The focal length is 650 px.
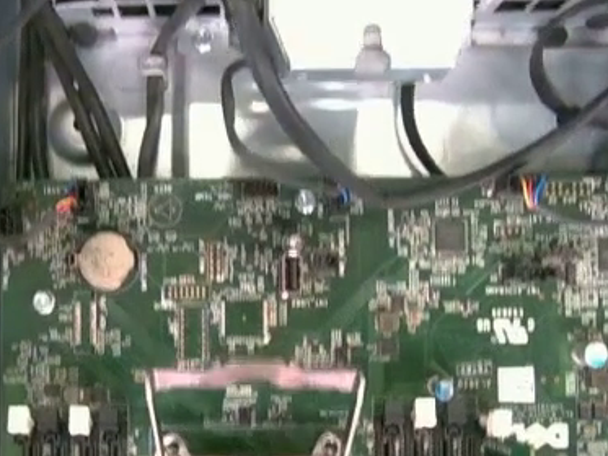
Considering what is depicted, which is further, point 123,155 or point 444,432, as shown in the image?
point 123,155

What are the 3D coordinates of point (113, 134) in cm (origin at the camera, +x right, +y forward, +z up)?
(-7.2, 24.3, 3.6)

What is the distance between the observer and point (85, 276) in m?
0.219

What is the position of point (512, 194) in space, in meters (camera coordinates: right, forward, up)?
(0.074, 0.244, 0.011)

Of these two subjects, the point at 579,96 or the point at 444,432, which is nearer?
the point at 444,432

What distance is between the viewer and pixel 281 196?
236 millimetres

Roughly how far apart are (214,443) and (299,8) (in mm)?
145

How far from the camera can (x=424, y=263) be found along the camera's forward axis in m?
0.238

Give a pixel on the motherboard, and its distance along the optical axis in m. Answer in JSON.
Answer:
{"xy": [471, 297], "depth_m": 0.238}

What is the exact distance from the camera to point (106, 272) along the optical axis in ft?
0.721

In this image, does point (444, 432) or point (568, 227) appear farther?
point (568, 227)

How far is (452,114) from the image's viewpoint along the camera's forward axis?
0.260 m

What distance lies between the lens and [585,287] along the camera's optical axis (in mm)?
242

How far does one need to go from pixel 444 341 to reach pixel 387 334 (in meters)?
0.020

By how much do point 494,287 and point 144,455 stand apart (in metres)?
0.138

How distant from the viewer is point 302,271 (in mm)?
232

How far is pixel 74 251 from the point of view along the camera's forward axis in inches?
8.63

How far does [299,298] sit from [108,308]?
68mm
